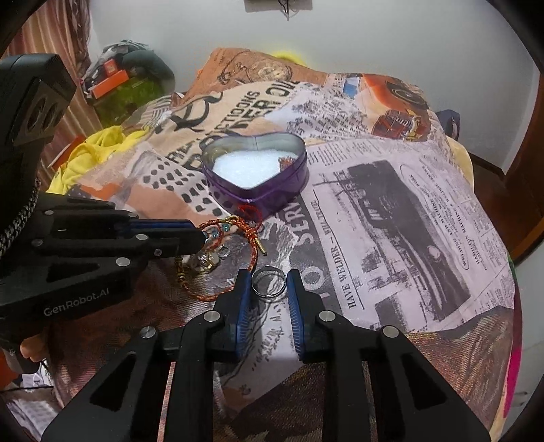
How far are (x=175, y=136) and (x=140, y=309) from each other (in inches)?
8.82

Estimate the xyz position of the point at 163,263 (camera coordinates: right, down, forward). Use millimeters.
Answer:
(-74, 28, 138)

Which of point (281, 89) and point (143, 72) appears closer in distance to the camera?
point (281, 89)

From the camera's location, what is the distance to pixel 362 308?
0.109m

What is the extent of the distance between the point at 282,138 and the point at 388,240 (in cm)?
14.2

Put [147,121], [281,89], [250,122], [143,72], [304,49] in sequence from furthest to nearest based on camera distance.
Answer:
1. [143,72]
2. [304,49]
3. [147,121]
4. [281,89]
5. [250,122]

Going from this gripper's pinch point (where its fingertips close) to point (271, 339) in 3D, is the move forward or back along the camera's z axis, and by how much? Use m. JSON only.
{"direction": "back", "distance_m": 0.024}

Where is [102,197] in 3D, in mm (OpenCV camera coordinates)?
(-156, -27, 156)

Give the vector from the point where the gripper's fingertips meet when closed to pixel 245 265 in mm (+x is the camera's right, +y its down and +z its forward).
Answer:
(-14, -9, 12)

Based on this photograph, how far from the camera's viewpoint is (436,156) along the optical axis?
21.5 centimetres

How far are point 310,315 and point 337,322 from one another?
1.2cm

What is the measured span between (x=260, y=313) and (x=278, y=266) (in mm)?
35

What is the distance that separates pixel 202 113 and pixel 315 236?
0.876 feet

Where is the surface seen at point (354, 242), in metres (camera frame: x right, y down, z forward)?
(0.063, 0.013, 0.139)

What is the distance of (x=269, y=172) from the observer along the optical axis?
6.89 inches

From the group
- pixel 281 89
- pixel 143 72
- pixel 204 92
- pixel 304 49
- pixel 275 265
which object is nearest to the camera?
pixel 275 265

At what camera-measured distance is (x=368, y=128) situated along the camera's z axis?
270 millimetres

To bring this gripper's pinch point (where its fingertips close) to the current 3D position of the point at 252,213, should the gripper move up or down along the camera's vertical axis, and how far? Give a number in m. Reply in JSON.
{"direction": "up", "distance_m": 0.045}

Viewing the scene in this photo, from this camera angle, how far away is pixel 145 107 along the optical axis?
35.29 inches

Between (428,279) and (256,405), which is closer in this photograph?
(256,405)

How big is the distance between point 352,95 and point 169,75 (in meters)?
1.497

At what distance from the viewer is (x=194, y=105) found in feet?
0.959

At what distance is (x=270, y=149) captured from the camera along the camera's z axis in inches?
8.10

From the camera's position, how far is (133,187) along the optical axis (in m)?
0.172

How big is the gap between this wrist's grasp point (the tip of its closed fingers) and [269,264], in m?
0.014

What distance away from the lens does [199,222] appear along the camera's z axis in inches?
6.73

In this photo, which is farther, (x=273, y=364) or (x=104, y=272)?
(x=273, y=364)
